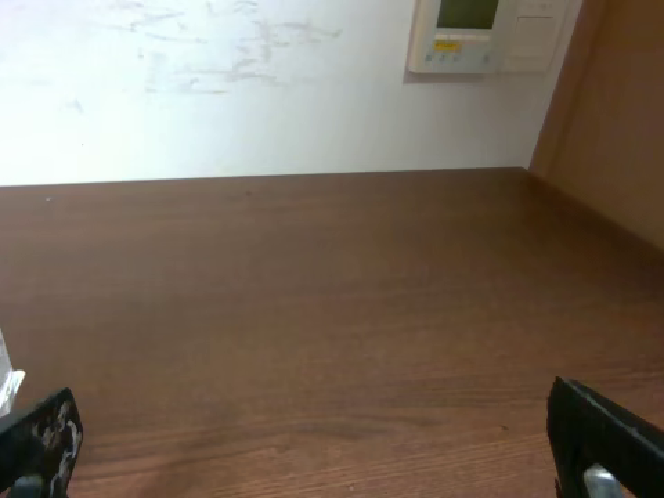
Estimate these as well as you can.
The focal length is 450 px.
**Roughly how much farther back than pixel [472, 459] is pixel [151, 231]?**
~18.9 cm

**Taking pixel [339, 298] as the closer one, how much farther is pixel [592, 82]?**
~23.1 cm

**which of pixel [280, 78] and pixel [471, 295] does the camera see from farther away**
pixel [280, 78]

